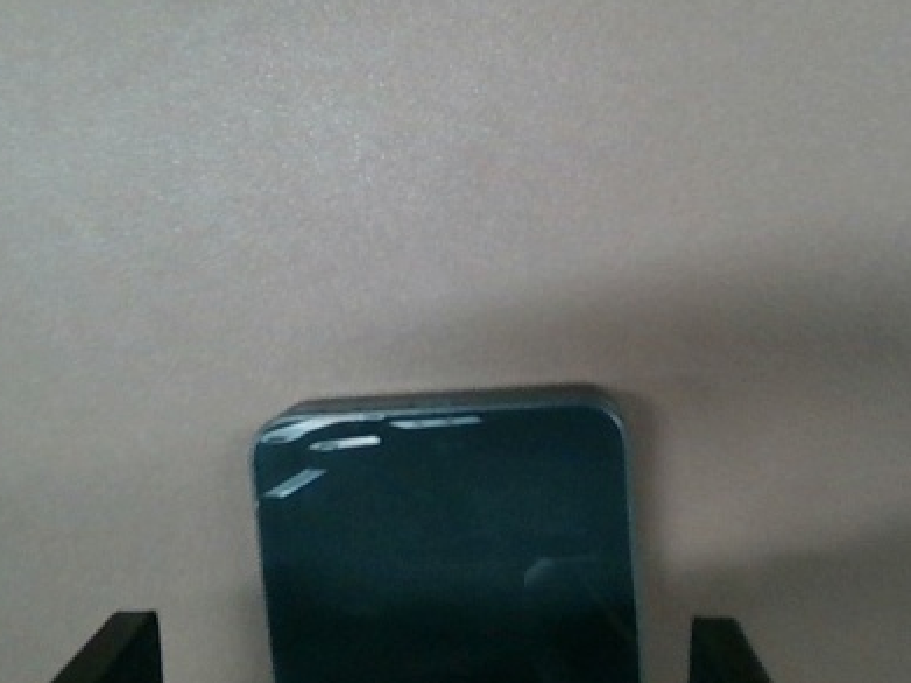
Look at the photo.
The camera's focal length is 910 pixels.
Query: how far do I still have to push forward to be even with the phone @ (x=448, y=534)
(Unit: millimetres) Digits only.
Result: 12
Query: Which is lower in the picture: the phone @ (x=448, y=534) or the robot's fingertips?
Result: the robot's fingertips
